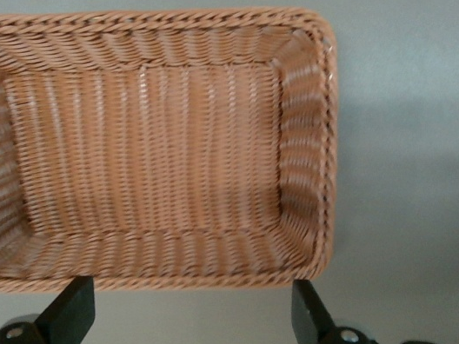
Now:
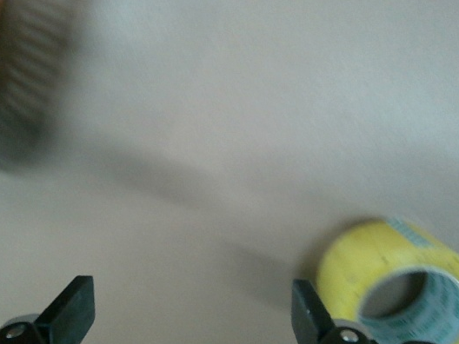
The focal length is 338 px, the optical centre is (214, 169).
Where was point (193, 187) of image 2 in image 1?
[441, 215]
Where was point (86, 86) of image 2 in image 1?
[352, 183]
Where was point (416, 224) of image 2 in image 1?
out of view
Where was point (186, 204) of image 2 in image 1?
[440, 229]
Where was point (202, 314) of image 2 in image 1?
out of view
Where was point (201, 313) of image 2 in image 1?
out of view
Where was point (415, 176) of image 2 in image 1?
out of view
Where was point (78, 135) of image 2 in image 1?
[355, 216]
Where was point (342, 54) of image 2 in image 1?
out of view
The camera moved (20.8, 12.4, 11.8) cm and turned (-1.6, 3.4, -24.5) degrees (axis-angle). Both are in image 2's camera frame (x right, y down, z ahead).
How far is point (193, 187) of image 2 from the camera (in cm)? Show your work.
Match in image 1: (441, 215)
Lens distortion: small
Without the rotation = (441, 215) rotated by (1.6, -3.4, 24.5) degrees = (377, 286)
Disparity in x = 377 − 193 = 184 px
Pixels from centre = 377 − 214 = 163 px
Depth = (focal length × move right − pixels from centre × move ahead) ÷ disparity = (338 × 20.8 − 163 × 11.8) ÷ 184 = (7030.4 − 1923.4) ÷ 184 = 5107 ÷ 184 = 27.8 cm
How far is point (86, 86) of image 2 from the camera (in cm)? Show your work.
Match in image 1: (352, 183)
Lens distortion: small
Without the rotation = (352, 183) rotated by (1.6, -3.4, 24.5) degrees = (314, 224)
Disparity in x = 314 − 86 = 228 px
Pixels from centre = 314 − 214 = 100 px
Depth = (focal length × move right − pixels from centre × move ahead) ÷ disparity = (338 × 20.8 − 100 × 11.8) ÷ 228 = (7030.4 − 1180) ÷ 228 = 5850.4 ÷ 228 = 25.7 cm
